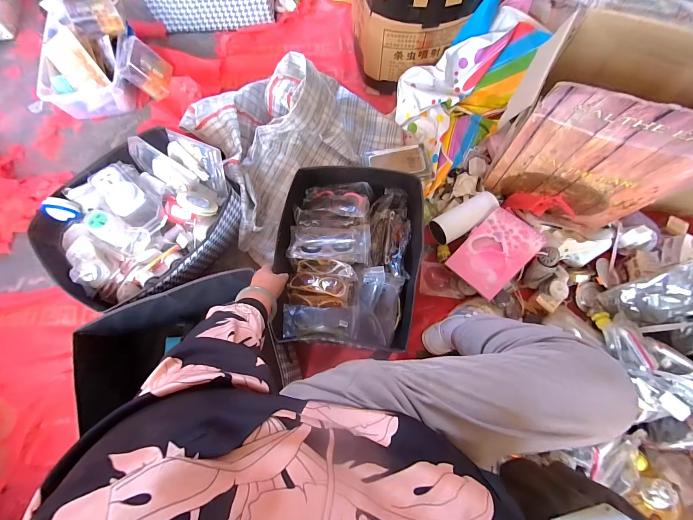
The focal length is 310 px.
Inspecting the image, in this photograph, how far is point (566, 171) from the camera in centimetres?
64.1

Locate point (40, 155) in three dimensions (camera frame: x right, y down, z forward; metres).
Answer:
(-0.974, -0.332, 0.980)

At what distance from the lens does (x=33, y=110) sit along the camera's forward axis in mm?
1036

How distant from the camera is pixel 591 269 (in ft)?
2.770

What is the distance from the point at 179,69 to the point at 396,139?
0.794 meters

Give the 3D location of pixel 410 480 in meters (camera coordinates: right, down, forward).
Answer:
(0.047, 0.160, 0.223)

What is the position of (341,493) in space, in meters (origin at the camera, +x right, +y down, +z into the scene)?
(-0.003, 0.146, 0.192)

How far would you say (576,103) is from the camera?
1.569 ft

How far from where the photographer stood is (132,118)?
1014 millimetres

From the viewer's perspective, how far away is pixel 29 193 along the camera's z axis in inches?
36.83

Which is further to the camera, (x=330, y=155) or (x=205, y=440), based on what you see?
(x=330, y=155)

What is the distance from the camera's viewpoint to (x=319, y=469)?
199 mm

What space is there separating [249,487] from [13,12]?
5.903 ft

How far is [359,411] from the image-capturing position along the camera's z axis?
0.267m

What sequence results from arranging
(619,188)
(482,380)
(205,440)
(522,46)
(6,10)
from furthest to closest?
(6,10) > (522,46) > (619,188) > (482,380) > (205,440)

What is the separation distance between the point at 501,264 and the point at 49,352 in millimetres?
1224

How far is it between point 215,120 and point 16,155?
0.703 meters

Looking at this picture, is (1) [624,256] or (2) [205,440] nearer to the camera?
(2) [205,440]

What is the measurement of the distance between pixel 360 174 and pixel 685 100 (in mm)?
687

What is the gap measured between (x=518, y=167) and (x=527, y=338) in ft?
1.426

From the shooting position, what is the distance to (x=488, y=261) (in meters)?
0.797

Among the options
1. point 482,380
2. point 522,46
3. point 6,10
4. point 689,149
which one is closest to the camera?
point 482,380

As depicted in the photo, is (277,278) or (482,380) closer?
(482,380)
